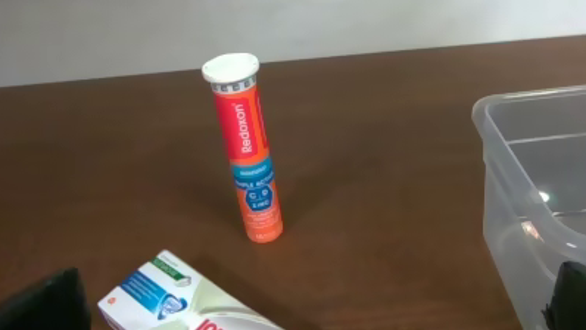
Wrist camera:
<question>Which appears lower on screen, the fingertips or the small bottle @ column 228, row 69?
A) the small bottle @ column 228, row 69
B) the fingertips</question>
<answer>B</answer>
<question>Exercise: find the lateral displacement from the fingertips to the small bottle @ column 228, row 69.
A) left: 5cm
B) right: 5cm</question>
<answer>A</answer>
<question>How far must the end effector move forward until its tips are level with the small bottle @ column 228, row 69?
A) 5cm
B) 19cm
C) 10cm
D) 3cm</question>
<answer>B</answer>
